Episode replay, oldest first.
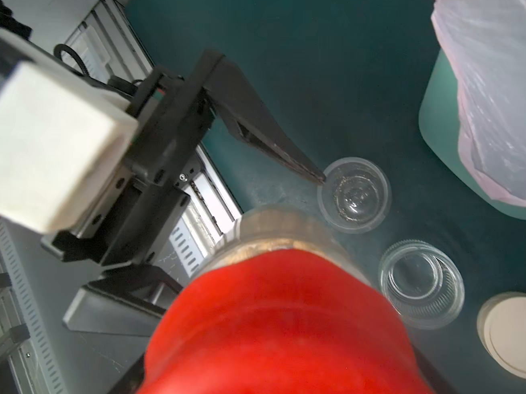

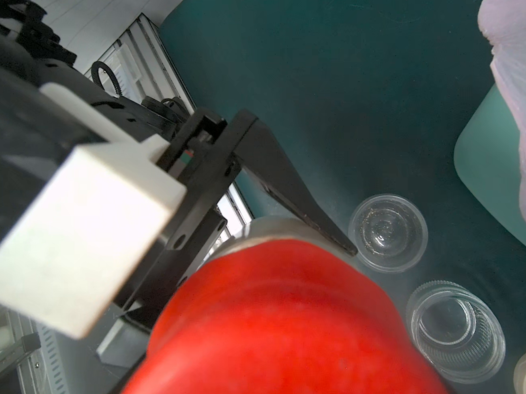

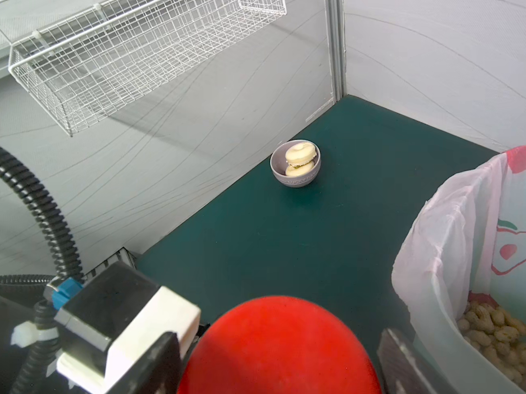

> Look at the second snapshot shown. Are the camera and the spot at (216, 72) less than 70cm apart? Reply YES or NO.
YES
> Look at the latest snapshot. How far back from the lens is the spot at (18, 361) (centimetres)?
about 14.5cm
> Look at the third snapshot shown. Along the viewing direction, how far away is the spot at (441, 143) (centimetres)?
about 62.7cm
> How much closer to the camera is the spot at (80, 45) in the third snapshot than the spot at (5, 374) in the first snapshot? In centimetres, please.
12.1cm
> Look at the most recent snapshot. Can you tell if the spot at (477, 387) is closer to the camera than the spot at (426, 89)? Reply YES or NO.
YES
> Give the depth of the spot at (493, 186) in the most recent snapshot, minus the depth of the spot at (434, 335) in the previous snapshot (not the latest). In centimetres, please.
-7.1cm
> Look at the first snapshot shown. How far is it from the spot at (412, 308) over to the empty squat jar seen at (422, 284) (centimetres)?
about 3.0cm
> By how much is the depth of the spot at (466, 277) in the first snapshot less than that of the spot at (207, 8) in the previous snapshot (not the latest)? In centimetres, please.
20.5cm
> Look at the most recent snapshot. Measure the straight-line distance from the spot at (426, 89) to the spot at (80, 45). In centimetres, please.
about 70.9cm
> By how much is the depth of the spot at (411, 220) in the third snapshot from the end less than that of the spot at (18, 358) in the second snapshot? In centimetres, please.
19.8cm
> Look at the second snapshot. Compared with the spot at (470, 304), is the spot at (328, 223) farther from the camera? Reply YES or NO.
NO
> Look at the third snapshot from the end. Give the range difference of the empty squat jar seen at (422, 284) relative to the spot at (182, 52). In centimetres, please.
about -15.9cm
